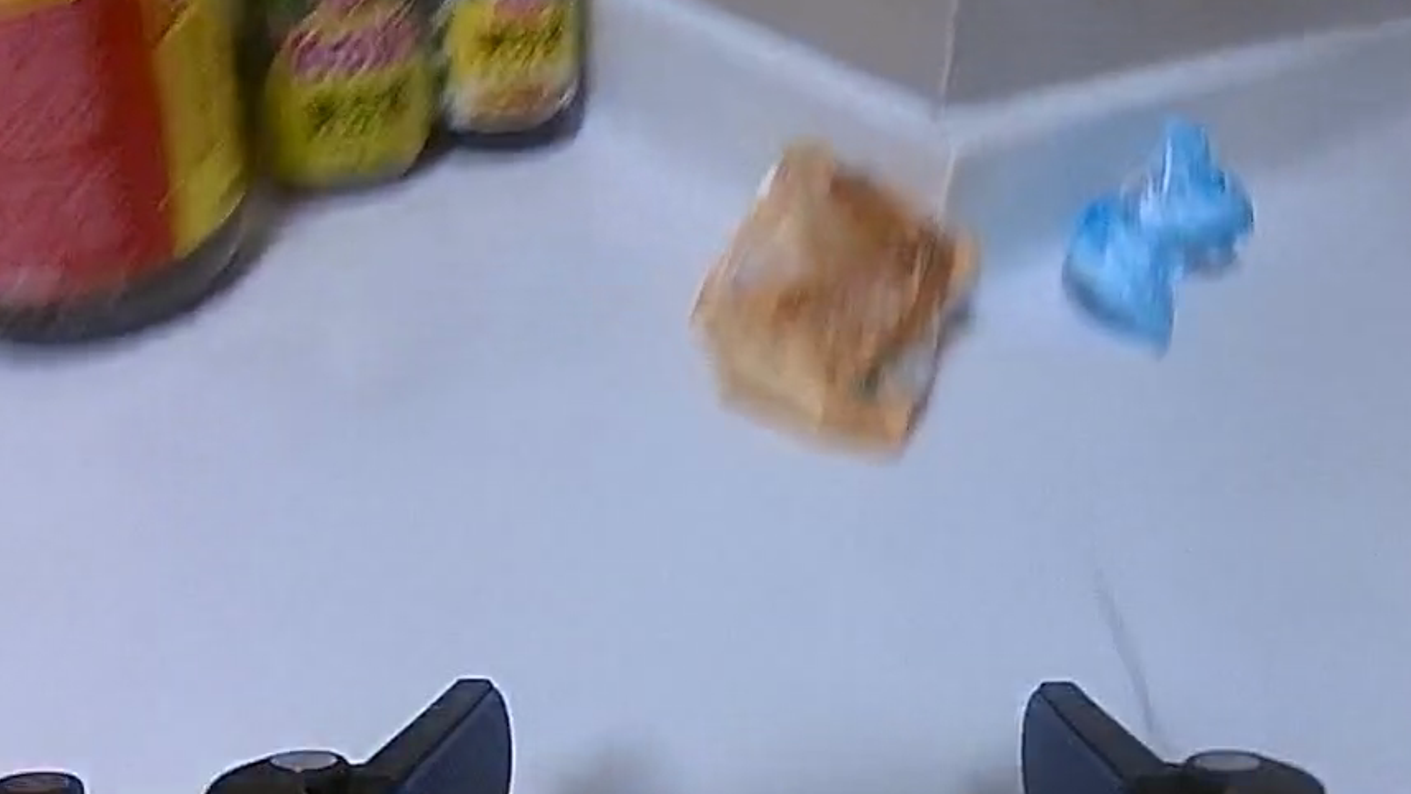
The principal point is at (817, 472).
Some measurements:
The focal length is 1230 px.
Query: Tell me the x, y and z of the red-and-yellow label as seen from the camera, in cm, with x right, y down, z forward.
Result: -19.6, -7.2, 28.8
